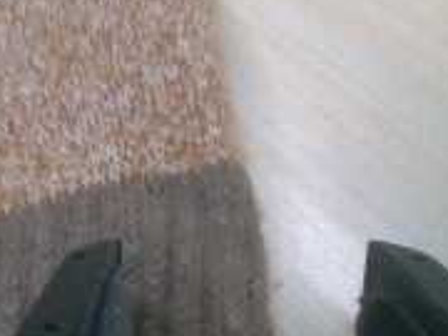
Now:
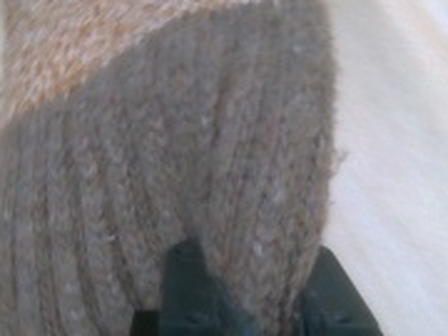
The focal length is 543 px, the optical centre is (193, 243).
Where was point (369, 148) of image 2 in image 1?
out of view
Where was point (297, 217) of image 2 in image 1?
moved
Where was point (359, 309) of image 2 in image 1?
on the gripper
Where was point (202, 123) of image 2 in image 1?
moved
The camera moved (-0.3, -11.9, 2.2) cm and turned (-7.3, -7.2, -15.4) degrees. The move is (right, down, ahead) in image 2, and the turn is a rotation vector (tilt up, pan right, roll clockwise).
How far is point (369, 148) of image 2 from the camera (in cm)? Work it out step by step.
Match in image 1: out of view, so can't triangulate
Depth by eye: about 14.9 cm
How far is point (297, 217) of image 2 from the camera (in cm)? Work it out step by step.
Match in image 1: it moved, so can't triangulate
Depth by eye: about 8.8 cm
